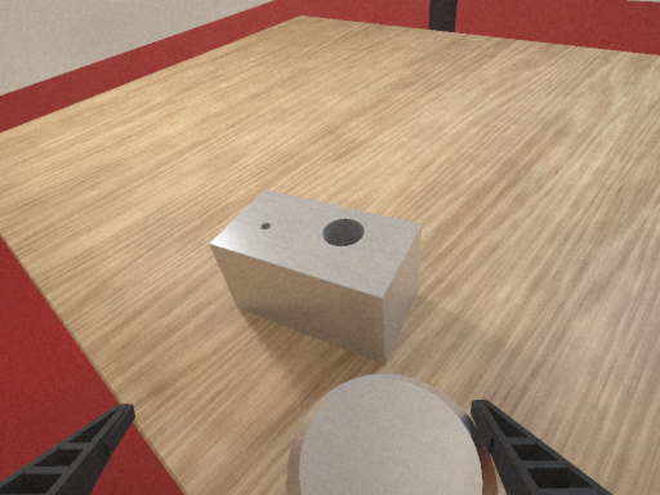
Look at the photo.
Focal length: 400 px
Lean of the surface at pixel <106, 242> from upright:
90 degrees
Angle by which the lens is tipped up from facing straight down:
47 degrees
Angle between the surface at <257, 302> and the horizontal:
90 degrees
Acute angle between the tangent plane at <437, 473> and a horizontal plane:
0 degrees
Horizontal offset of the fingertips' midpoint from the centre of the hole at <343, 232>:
5.8 inches
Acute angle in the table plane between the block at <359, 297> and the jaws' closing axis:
28 degrees
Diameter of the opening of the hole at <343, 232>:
1.1 inches
